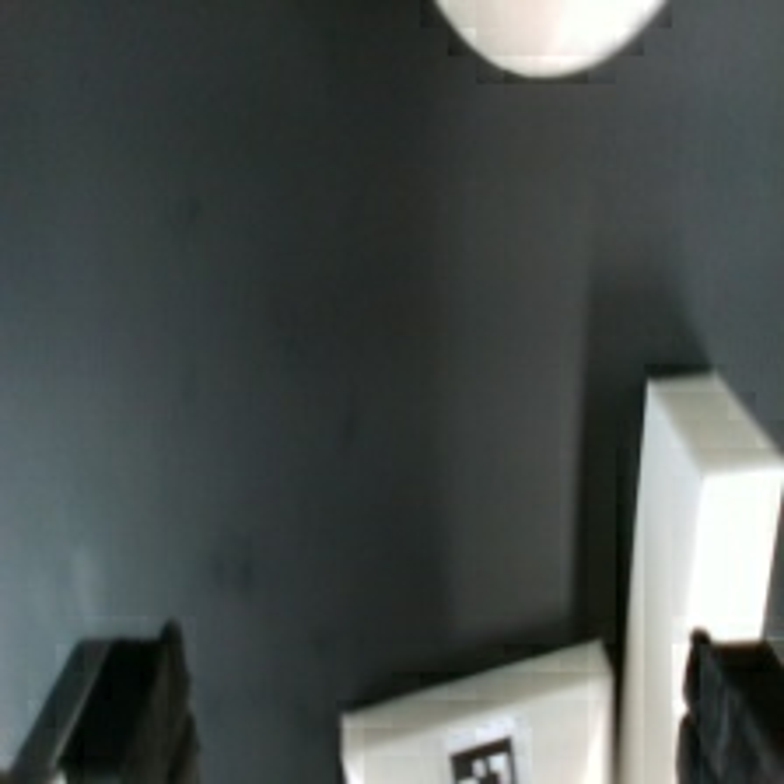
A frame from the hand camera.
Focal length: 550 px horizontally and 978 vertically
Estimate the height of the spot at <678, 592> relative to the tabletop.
It's 1.0 inches up.
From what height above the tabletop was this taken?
The camera is at 5.5 inches.
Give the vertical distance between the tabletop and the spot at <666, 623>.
It's 0.9 inches up.
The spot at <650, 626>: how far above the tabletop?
It's 0.6 inches up.
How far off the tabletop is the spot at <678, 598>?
It's 1.0 inches up.
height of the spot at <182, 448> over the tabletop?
Its height is 0.0 inches.
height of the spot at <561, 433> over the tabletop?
Its height is 0.0 inches.
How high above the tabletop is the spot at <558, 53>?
Its height is 1.8 inches.
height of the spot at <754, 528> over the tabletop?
It's 1.2 inches up.
